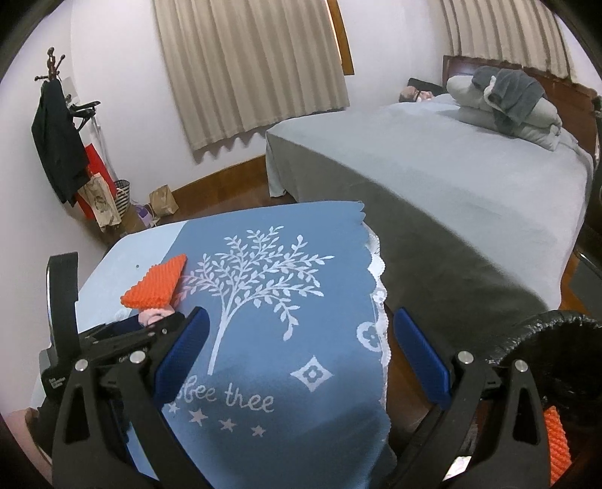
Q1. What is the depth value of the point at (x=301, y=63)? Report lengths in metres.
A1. 1.578 m

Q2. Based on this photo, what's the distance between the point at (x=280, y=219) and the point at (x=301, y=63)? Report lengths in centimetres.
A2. 201.0 cm

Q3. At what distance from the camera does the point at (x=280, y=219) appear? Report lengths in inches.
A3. 13.9 in

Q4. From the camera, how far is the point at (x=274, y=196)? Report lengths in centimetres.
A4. 162.5 cm

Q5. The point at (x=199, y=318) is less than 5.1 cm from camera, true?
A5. no

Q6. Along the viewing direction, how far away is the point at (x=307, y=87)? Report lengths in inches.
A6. 68.1 in

